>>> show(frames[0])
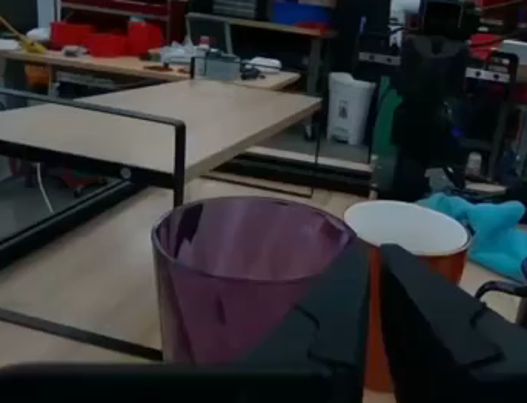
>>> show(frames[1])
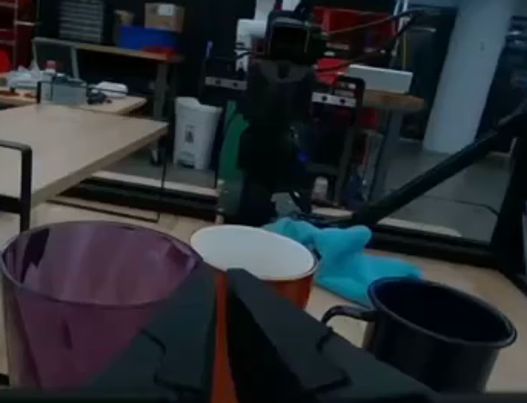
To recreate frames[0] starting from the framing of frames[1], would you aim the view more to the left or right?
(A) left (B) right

(A)

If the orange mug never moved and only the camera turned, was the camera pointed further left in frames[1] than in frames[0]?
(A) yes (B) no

(B)

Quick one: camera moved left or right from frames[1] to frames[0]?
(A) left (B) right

(A)

